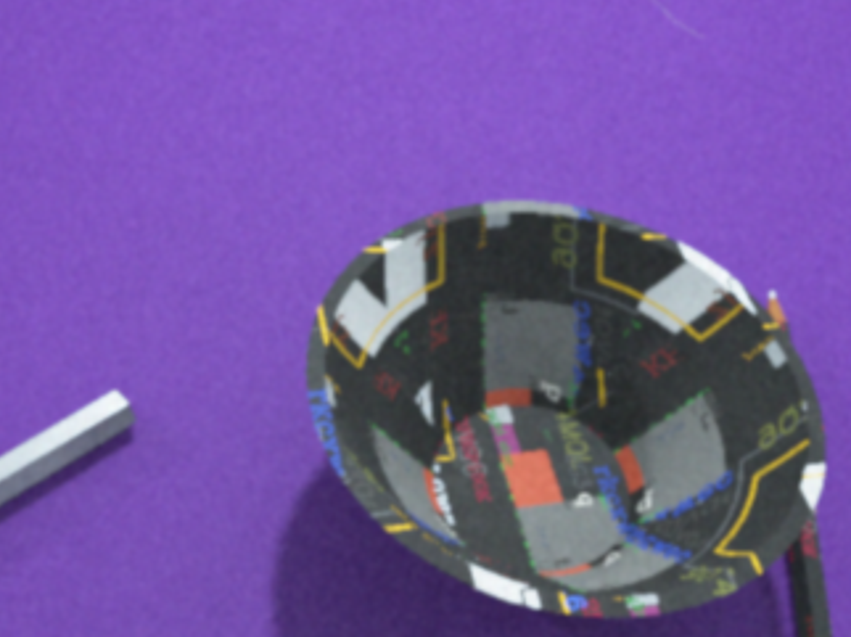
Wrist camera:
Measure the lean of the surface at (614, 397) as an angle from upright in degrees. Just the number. 37
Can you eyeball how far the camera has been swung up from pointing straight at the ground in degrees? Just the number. 44
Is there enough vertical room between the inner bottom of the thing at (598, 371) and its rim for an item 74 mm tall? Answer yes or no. no
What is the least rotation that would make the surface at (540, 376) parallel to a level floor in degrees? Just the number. 52
